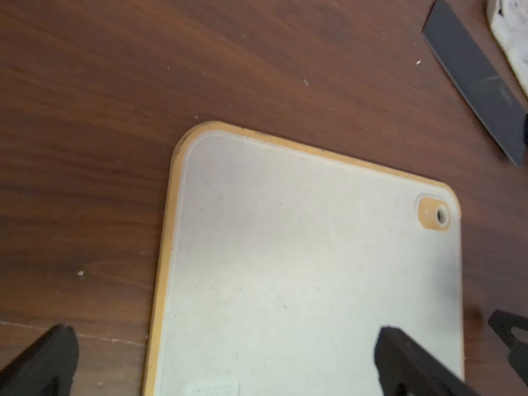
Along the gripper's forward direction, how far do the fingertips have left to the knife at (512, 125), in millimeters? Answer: 257 millimeters
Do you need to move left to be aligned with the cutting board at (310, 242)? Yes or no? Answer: no
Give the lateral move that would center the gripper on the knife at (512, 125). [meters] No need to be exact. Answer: right: 0.32 meters
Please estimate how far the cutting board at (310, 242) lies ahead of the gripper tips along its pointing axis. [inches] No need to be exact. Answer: 3 inches
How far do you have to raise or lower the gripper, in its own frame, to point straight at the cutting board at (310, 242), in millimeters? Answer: down: 45 millimeters
